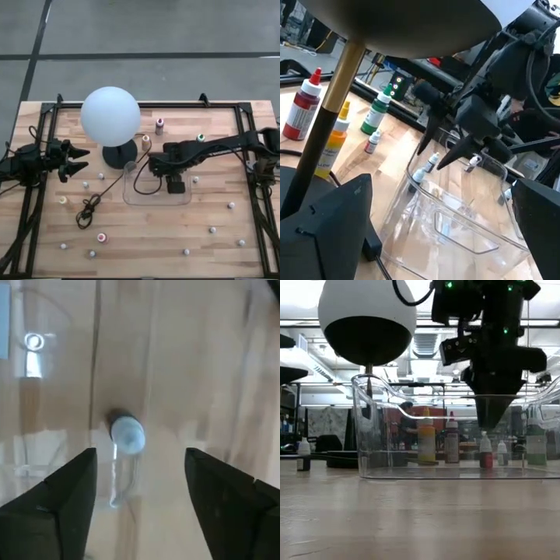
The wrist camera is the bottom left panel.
How far is the bottle at 127,432 laterally from where the fingertips are? Answer: left 0.008 metres
Looking down the gripper's axis, how far ahead of the tips is the bottle at 127,432? Answer: around 0.042 metres
